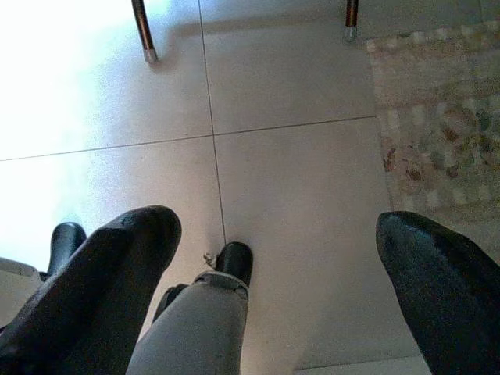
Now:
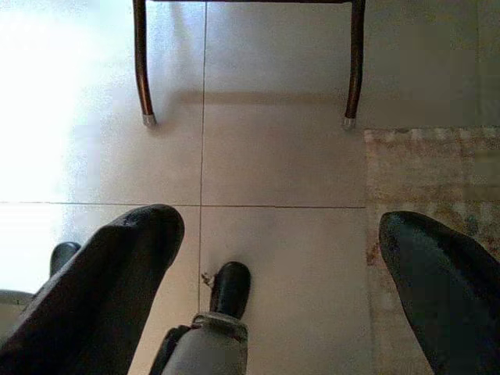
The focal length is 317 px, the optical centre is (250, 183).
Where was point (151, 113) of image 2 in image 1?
[152, 48]
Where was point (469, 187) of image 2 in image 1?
[477, 82]
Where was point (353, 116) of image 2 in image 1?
[354, 25]
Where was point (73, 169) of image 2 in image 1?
[80, 117]
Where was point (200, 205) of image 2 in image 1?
[212, 135]
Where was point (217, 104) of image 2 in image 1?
[216, 33]
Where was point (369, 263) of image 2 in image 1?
[386, 169]
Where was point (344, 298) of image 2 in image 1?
[366, 207]
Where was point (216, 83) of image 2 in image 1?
[212, 12]
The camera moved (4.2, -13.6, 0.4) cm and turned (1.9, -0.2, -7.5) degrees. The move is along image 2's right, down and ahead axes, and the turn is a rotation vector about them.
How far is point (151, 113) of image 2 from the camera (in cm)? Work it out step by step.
Same point in image 1: (152, 48)
Lens distortion: small
Corrected for the turn = (152, 48) rotated by (-1.9, 0.2, 7.5) degrees = (172, 49)
Shift in y = 49 - 113 = -64 px
Pixels from centre = 49 - 183 = -134 px
Depth = (focal length * move down - pixels from centre * move ahead) / shift = (317 * (-13.6) - (-134) * 0.4) / (-64) = (-4311.2 - (-53.6)) / (-64) = -4257.6 / (-64) = 66.5 cm
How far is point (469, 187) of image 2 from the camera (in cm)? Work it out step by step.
Same point in image 1: (477, 82)
Lens distortion: small
Corrected for the turn = (477, 82) rotated by (-1.9, 0.2, 7.5) degrees = (487, 123)
Shift in y = 123 - 187 = -64 px
Pixels from centre = 123 - 183 = -60 px
Depth = (focal length * move down - pixels from centre * move ahead) / shift = (317 * (-13.6) - (-60) * 0.4) / (-64) = (-4311.2 - (-24)) / (-64) = -4287.2 / (-64) = 67.0 cm
